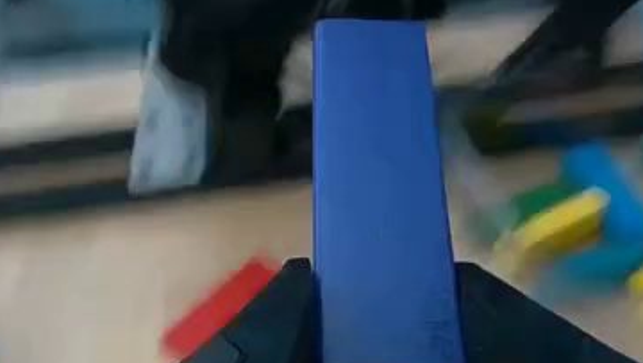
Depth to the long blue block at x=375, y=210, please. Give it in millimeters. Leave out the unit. 103
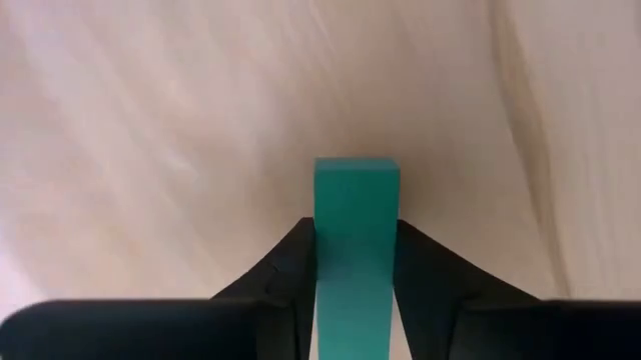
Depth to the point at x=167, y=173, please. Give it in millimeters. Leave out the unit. 115
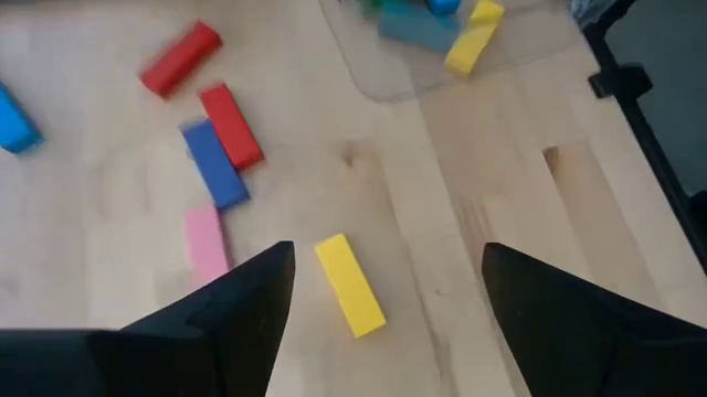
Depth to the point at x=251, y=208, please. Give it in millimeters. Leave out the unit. 284
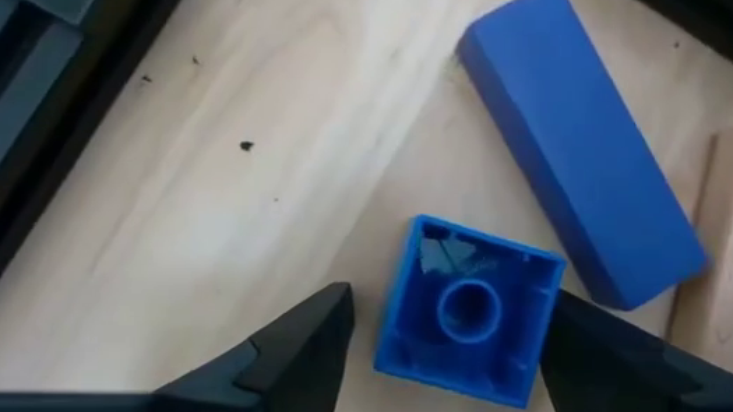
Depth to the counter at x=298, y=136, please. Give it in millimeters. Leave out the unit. 107
